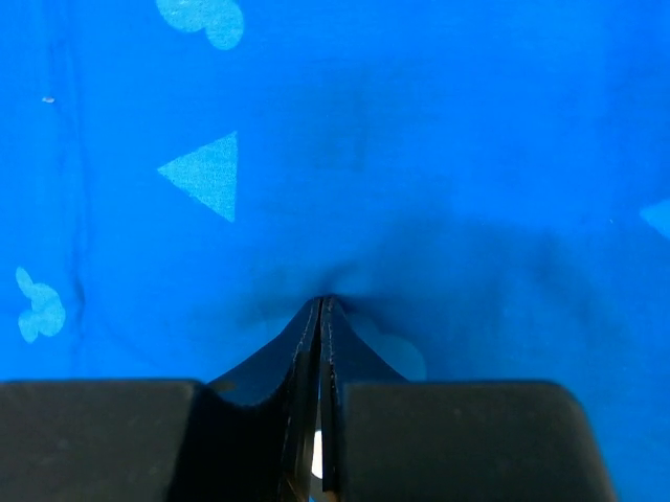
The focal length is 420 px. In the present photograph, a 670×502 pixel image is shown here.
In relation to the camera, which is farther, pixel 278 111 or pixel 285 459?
pixel 278 111

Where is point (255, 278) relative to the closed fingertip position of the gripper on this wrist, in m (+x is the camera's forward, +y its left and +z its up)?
(0.001, 0.024, 0.010)

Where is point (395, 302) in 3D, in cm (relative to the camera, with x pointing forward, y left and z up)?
(13.7, -1.9, -1.6)

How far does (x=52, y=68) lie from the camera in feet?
0.501

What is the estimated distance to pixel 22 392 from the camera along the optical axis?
0.034 m

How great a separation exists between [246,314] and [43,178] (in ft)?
0.333

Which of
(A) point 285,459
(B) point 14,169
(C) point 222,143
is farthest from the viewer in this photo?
(B) point 14,169

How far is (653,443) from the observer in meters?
0.121

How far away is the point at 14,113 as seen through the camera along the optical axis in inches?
6.40

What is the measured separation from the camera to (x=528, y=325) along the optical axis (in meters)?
0.126

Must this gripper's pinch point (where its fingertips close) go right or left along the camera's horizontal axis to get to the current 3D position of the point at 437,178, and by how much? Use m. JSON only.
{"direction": "right", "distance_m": 0.035}

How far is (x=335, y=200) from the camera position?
0.135 m

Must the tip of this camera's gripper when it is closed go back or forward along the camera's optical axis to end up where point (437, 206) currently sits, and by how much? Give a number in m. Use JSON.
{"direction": "back", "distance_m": 0.023}

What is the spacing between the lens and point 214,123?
0.460ft

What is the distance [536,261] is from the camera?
0.121 metres

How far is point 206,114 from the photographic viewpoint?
14.0 cm

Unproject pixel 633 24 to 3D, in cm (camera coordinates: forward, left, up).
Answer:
(10.1, -7.3, 5.6)

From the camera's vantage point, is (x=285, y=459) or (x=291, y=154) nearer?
(x=285, y=459)

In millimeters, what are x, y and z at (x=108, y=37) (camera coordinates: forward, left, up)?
(143, 80, 76)

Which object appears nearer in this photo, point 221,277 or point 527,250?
point 527,250

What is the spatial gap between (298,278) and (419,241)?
4.4cm

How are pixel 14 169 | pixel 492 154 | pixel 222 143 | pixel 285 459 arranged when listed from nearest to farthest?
1. pixel 285 459
2. pixel 492 154
3. pixel 222 143
4. pixel 14 169

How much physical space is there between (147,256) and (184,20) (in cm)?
8.6

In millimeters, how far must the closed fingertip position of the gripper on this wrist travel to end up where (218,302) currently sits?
41

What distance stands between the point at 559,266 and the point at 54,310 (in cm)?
20.1

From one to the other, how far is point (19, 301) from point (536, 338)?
0.709ft
